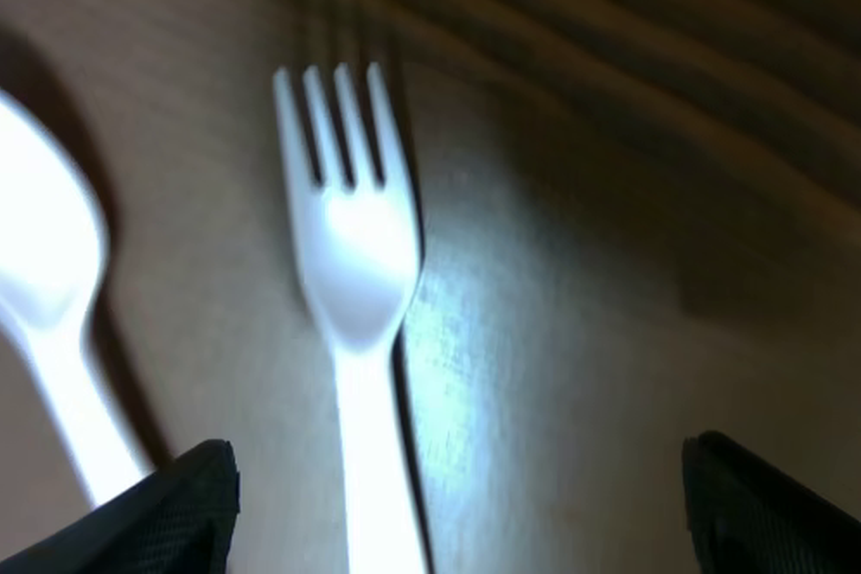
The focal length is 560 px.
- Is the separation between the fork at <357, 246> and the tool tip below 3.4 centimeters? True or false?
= False.
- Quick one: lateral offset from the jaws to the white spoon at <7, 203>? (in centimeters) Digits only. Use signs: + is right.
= -9.4
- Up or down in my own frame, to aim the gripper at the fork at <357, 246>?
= up
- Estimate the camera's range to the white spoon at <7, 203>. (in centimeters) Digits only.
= 11.2
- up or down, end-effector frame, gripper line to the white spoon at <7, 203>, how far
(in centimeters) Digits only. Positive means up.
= 3.4
